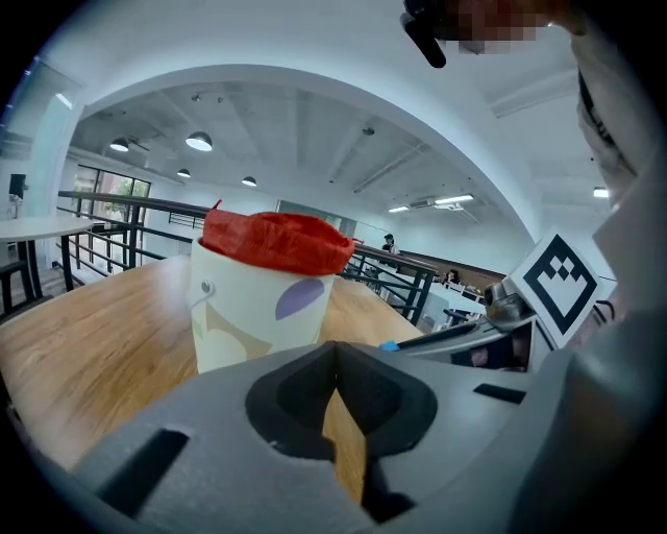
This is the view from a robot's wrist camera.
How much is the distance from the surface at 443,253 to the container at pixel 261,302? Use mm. 6185 mm.
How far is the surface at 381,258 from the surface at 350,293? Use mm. 514 mm.
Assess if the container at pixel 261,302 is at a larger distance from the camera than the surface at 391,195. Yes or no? No.
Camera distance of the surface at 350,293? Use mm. 751 mm.
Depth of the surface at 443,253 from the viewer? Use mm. 4827 mm.
